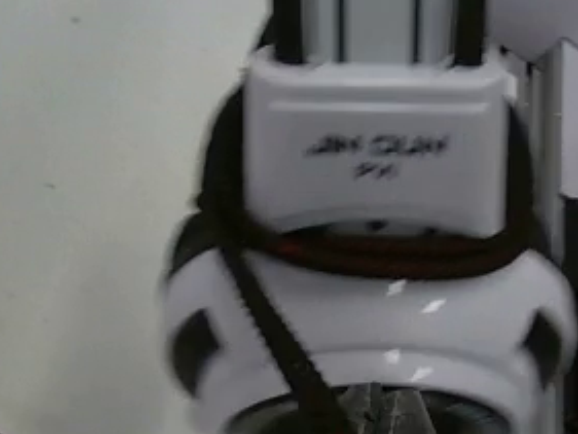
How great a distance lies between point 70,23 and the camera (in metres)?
0.475

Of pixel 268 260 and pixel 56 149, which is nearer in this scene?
pixel 268 260

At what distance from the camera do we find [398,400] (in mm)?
133

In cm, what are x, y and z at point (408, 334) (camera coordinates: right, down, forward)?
(2.4, 2.4, 16.0)

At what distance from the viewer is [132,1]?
50.6 cm

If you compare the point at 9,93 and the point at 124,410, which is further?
the point at 9,93

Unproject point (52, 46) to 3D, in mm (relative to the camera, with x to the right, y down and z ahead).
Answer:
(-122, -88, 461)

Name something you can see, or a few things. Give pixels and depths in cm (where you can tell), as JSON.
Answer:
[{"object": "thin cord", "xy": [311, 402]}, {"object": "earcup", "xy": [389, 330], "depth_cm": 16.0}]

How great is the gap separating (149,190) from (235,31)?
5.72 inches

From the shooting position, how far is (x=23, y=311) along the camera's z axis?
1.222ft

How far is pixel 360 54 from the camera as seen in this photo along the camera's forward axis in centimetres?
15.2

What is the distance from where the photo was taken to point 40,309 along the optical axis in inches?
14.80

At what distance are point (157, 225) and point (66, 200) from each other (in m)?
0.044

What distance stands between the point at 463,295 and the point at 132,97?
336 millimetres

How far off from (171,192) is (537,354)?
300 mm

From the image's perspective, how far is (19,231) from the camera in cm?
39.3

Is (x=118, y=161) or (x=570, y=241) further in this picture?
(x=570, y=241)

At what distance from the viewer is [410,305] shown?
161mm
